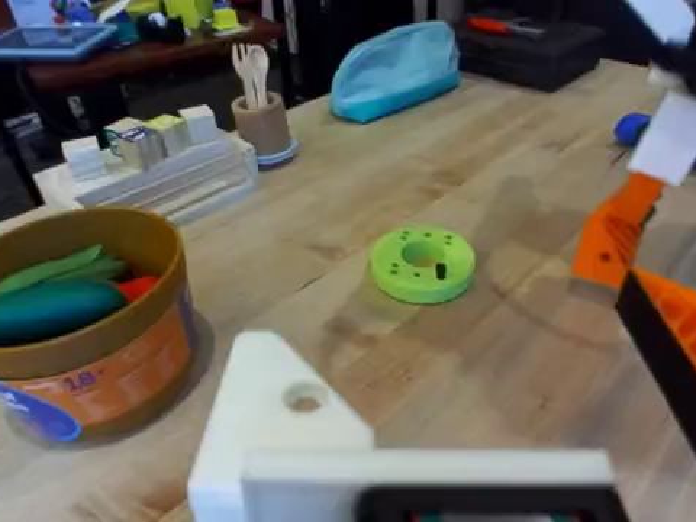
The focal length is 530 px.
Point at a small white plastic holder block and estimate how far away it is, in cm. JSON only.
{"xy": [197, 116], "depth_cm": 54.4}
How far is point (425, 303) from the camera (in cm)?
42.8
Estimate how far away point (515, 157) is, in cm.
62.6
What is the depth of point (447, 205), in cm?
54.5
